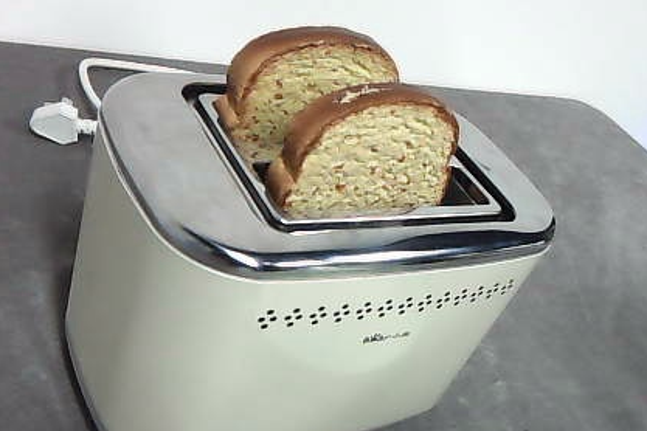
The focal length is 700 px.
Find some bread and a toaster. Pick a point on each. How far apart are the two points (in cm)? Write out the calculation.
Bread: pixel (289, 67), depth ≈ 35.7 cm
Toaster: pixel (241, 334), depth ≈ 31.9 cm
Gap across the image ≈ 13.5 cm
Depth gap = 35.7 - 31.9 = 3.8 cm
Total distance = √(gap across the image² + depth gap²) = √(13.5² + 3.8²) = 14.0 cm
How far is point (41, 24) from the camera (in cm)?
68.5
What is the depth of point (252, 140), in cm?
36.6
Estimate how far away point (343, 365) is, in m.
0.378
